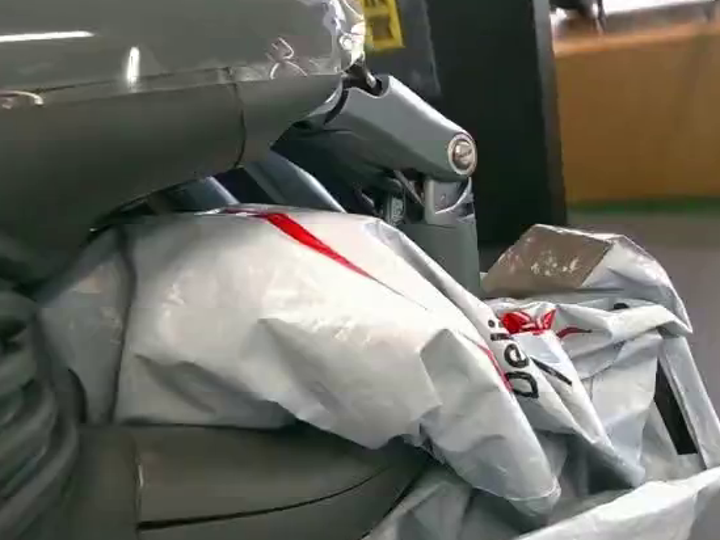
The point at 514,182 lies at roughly 27 cm from the camera.
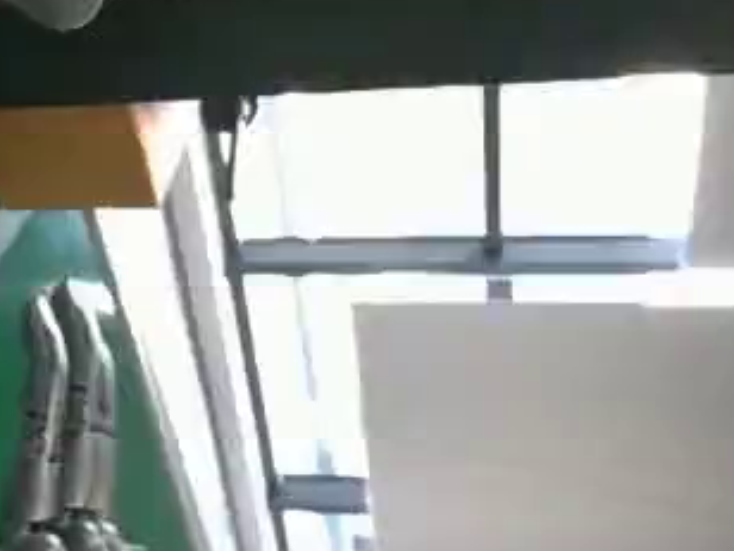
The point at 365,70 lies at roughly 43 cm from the camera.
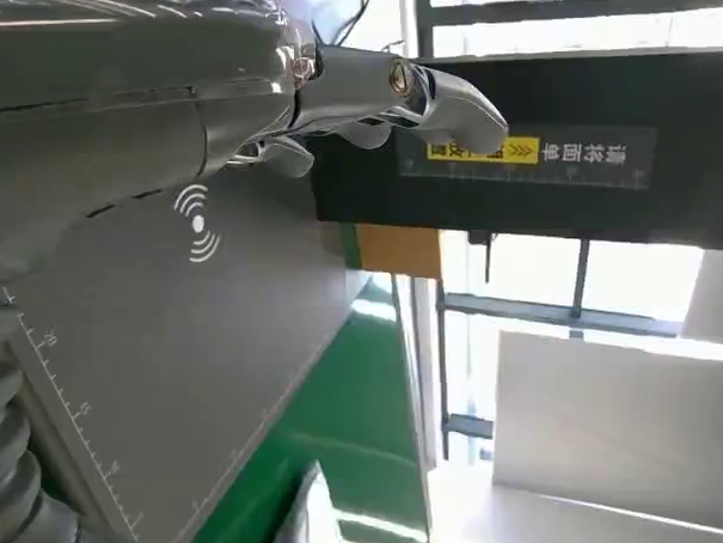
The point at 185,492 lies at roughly 38 cm from the camera.
